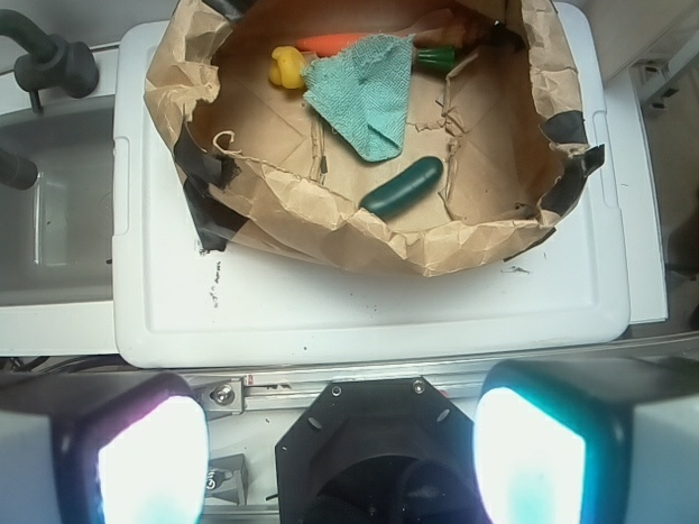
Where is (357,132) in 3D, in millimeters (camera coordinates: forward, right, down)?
(275, 6, -96)

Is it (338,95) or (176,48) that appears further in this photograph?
(338,95)

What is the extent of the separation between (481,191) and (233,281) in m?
0.202

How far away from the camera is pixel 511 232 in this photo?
179 mm

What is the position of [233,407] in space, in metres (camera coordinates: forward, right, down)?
(0.271, -0.087, 0.110)

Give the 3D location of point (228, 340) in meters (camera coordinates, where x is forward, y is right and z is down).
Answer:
(0.276, -0.092, 0.060)

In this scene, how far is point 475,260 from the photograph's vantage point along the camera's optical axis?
0.182 metres

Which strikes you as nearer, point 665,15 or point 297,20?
point 665,15

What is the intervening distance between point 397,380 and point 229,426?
0.433ft

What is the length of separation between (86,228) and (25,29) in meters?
0.161

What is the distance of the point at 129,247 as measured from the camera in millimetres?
281

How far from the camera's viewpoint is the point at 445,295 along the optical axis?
277mm

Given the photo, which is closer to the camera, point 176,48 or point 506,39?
point 176,48

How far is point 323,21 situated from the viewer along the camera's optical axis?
0.285m

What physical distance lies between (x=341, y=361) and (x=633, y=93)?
12.73 inches

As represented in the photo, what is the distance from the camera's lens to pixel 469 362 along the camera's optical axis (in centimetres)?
27.4

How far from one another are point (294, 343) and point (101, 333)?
0.526 ft

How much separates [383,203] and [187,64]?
0.152m

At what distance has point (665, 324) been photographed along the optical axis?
0.941 ft

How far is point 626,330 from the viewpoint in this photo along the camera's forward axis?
28.5 centimetres

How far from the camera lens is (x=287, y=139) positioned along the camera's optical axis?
28.7cm
